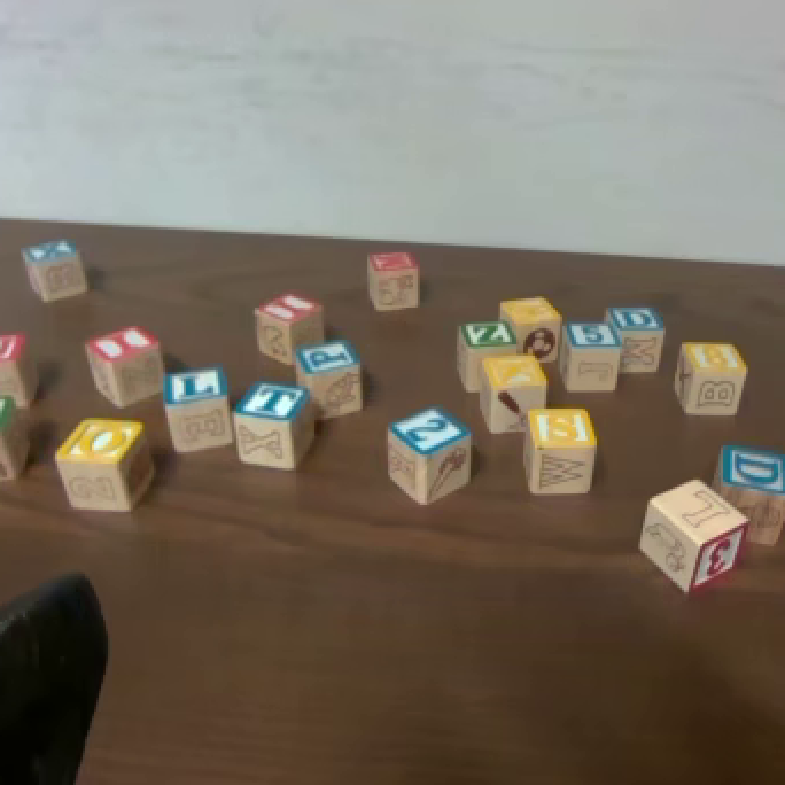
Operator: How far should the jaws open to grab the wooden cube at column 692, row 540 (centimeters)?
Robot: I'd put it at 4.4 cm.
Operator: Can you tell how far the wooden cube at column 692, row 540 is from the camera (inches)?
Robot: It's roughly 11.8 in from the lens.
